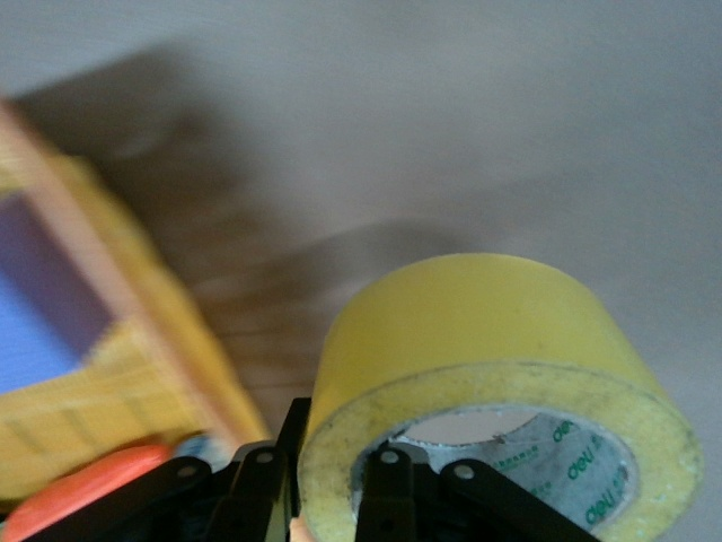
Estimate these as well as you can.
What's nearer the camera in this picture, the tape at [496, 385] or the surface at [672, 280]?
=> The tape at [496, 385] is nearer.
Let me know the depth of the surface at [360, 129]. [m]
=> Maybe 0.176 m.
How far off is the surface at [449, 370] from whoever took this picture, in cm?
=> 9.3 cm, roughly.
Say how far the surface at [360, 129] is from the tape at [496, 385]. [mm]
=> Around 120 mm, point to point.
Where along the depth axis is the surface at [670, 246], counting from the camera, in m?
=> I'd say 0.195 m.
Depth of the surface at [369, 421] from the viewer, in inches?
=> Depth: 4.1 in.
